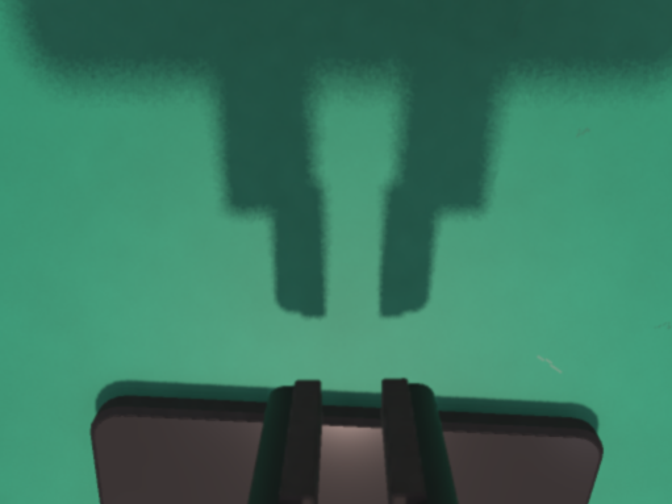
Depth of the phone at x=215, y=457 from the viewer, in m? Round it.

0.18 m

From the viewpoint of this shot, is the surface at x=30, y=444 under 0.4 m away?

yes

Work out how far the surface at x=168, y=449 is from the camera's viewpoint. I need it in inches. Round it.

7 in

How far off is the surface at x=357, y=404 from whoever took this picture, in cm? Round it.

18 cm

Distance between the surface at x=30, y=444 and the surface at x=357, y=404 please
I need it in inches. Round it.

4 in

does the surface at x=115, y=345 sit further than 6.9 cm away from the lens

yes

